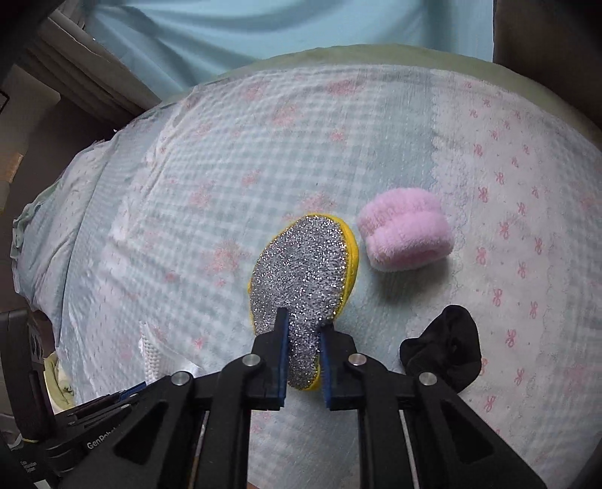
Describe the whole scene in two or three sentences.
A black two-fingered gripper reaches over a bed covered with a pale blue and white checked fabric with pink floral patterns. A sparkly silver pad with yellow edging is at the gripper's fingertips, with a fluffy pink item and a bunched-up black item to the right. Light blue fabric hangs in the background.
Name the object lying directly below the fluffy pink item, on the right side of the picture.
A bunched-up black cloth item
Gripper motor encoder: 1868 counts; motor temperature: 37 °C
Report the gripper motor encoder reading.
The gripper motor encoder reads 1868 counts.
Distance of the pink fluffy roll at (x=407, y=234) from the lens? Answer in a sentence.
From where the picture was taken, the pink fluffy roll at (x=407, y=234) is about 136 mm away.
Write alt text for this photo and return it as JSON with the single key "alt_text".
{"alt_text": "A black robot gripper over a pale checked and floral bedspread, with a silver sparkly pad edged in yellow, a fluffy pink item and a bunched black cloth item."}
